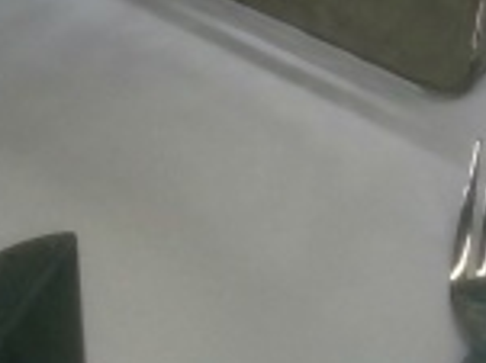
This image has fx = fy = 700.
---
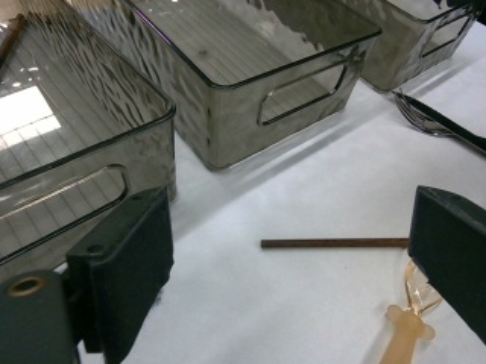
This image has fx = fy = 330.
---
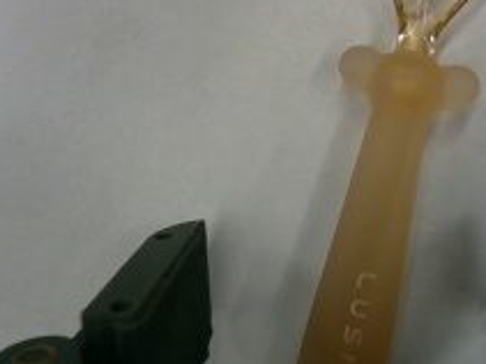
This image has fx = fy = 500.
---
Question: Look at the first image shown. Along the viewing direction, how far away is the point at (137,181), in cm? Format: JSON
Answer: {"estimate_cm": 24}

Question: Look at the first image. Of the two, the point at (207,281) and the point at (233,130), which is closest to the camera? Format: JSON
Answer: {"estimate": "point at (207,281)"}

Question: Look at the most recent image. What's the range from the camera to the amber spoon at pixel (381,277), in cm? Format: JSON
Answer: {"estimate_cm": 9}

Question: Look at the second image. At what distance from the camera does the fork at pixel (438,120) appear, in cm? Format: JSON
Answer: {"estimate_cm": 29}

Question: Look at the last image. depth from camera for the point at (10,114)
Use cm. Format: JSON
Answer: {"estimate_cm": 12}

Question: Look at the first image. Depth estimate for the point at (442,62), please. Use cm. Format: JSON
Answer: {"estimate_cm": 24}

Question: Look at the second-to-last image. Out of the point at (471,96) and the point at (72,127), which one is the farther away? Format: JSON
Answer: {"estimate": "point at (471,96)"}

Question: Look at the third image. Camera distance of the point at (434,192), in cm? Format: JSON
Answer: {"estimate_cm": 10}

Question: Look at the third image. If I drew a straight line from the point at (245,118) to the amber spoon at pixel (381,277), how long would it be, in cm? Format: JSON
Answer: {"estimate_cm": 4}

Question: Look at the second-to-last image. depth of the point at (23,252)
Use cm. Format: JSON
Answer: {"estimate_cm": 16}

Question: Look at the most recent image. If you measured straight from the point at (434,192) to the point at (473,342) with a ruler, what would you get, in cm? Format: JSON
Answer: {"estimate_cm": 3}

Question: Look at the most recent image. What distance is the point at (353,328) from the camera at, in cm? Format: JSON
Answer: {"estimate_cm": 9}

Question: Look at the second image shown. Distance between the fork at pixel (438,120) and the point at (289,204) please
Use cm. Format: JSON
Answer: {"estimate_cm": 18}

